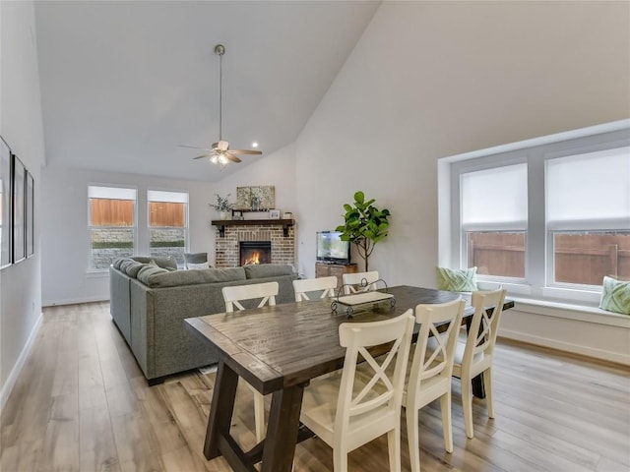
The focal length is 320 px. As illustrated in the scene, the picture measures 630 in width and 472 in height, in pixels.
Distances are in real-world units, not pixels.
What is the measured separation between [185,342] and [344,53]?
5.18 m

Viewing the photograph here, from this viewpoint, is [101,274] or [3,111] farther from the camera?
[101,274]

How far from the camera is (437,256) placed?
439 centimetres

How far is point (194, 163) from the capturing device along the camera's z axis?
6445 millimetres

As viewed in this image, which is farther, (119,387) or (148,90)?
(148,90)

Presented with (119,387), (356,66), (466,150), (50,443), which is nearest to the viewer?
(50,443)

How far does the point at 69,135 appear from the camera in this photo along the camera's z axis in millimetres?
4906

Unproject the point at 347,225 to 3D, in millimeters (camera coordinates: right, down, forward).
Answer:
(531, -167, 5082)

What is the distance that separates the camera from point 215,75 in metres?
4.68

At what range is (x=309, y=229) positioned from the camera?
6.74 m

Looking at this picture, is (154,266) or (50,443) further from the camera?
(154,266)

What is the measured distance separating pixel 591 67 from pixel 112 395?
5220 mm

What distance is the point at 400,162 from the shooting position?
15.8 feet

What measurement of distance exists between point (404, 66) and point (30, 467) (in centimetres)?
560

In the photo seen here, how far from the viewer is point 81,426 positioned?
6.88 ft

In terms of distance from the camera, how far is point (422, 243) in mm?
4574

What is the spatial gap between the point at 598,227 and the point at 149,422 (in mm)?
4527

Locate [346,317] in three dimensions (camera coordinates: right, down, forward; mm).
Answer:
(195, 511, 1985)

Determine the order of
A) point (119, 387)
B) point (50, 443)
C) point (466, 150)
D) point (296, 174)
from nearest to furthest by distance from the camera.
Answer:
point (50, 443) < point (119, 387) < point (466, 150) < point (296, 174)

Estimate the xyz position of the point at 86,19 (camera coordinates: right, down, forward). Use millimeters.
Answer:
(-2488, -2359, 3428)

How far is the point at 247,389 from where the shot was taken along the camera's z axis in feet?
8.55

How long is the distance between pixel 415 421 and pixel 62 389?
278cm

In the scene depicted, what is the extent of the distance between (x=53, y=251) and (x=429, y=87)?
687 cm
